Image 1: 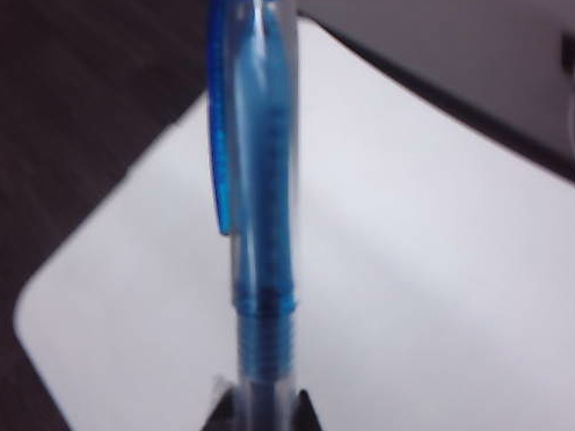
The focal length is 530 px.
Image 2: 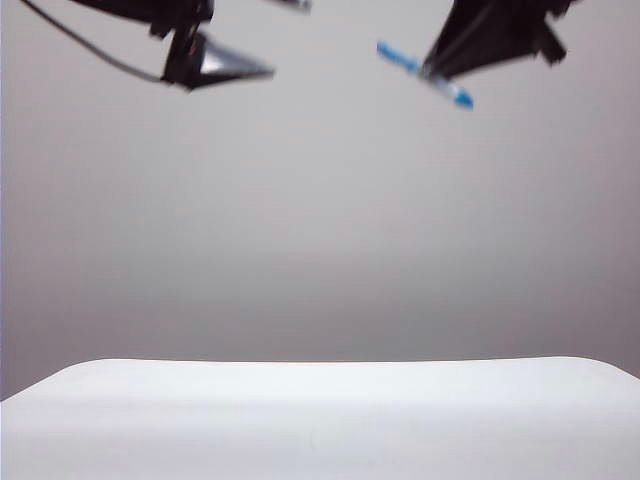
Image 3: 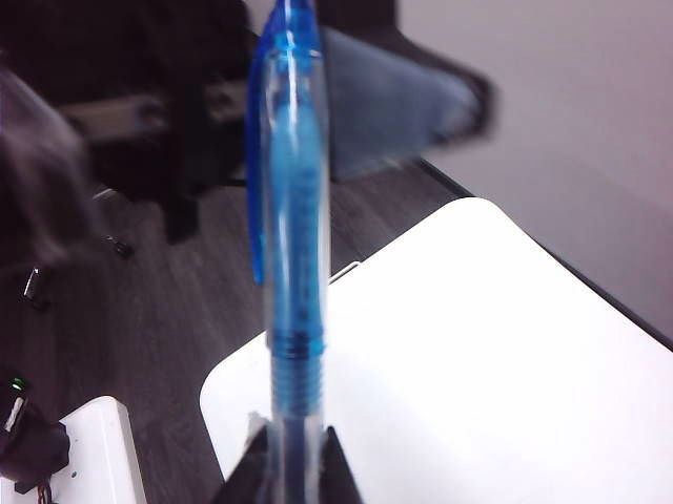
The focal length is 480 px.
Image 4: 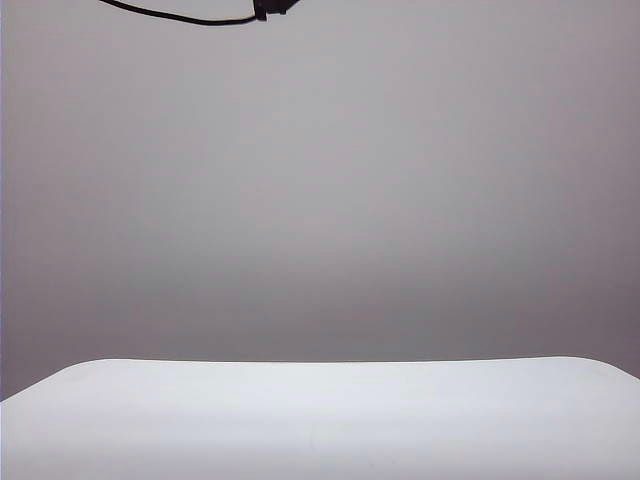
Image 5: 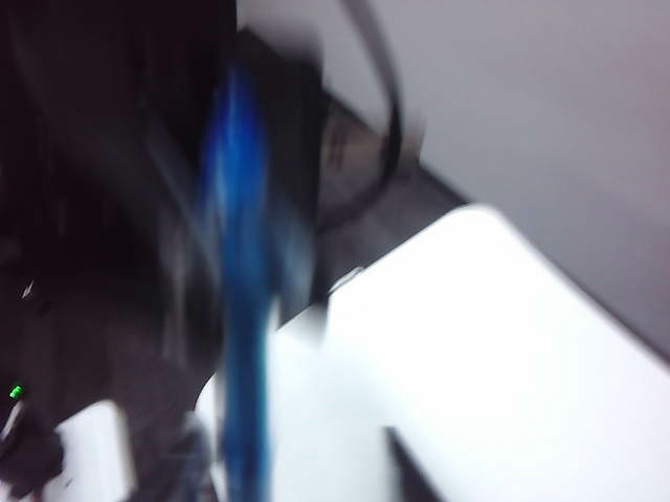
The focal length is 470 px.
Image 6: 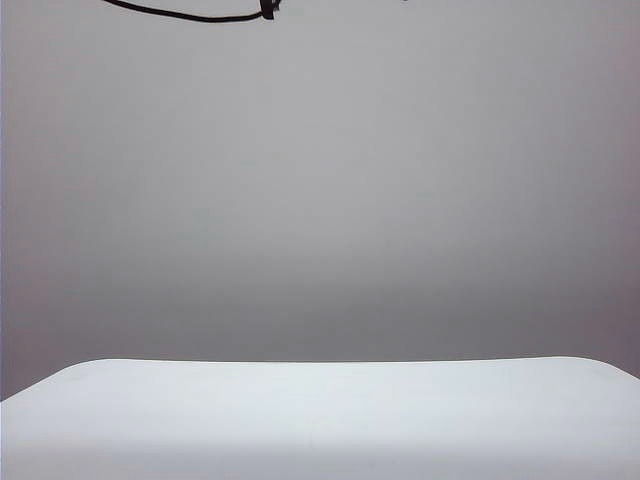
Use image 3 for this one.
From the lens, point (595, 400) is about 46 cm away.
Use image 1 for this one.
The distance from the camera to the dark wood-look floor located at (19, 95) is 186 cm.
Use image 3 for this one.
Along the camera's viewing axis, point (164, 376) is 145 cm out.
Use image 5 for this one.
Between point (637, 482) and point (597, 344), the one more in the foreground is point (637, 482).
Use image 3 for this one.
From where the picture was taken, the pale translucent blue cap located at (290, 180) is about 9 cm away.
